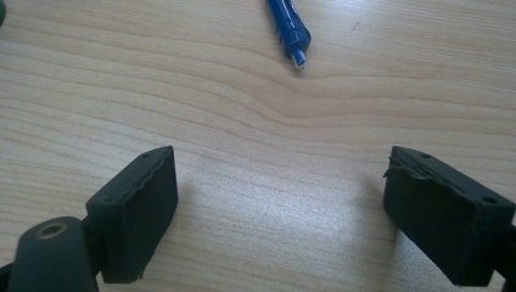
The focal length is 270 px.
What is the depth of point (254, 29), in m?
0.148
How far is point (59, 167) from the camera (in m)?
0.109
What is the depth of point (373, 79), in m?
0.131
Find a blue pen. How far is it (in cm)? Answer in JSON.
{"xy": [292, 33], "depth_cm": 13.3}
